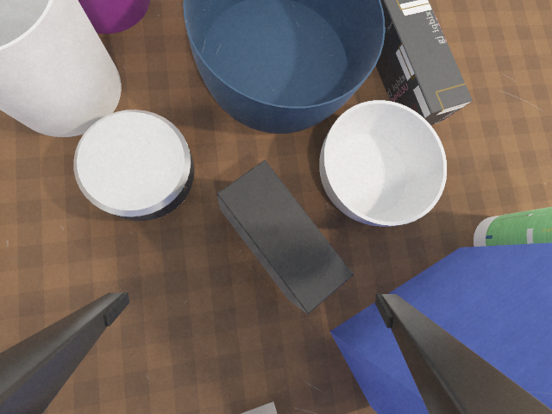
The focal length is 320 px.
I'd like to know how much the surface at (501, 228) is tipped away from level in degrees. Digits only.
90
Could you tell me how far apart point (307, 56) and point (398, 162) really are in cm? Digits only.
13.5
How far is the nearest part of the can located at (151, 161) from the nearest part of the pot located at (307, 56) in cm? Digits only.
4.1
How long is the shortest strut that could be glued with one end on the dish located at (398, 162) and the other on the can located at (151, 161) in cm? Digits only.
10.5
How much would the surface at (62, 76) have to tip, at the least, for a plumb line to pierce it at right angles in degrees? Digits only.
89
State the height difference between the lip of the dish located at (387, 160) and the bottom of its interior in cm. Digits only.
4.0
